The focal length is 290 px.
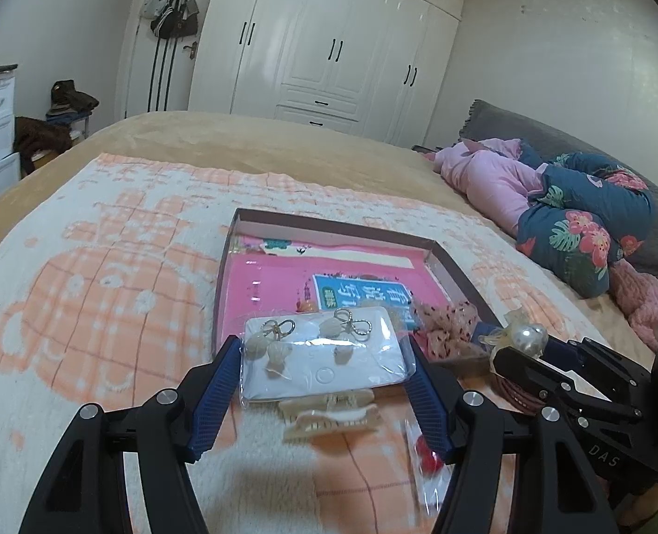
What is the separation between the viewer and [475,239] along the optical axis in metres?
0.623

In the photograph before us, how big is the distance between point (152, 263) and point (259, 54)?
8.226 feet

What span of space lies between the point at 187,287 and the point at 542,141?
1996 mm

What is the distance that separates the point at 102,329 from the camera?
0.185m

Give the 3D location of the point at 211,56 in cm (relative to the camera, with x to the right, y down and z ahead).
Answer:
(-98.4, -180.8, 181.4)

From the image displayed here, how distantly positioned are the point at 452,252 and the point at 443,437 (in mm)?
475

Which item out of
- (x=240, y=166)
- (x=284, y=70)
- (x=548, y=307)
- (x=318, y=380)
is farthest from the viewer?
(x=284, y=70)

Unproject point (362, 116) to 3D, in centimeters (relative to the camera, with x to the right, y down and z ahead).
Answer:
(33.3, -146.0, 249.5)

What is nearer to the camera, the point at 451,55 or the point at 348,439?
the point at 348,439

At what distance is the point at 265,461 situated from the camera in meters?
0.152

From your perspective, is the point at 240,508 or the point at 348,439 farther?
the point at 348,439

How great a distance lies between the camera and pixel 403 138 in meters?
2.728

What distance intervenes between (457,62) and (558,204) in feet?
8.191

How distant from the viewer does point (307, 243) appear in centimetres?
38.9

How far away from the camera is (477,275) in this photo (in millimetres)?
452

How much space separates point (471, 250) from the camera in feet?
1.737

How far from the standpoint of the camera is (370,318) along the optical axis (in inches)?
4.83
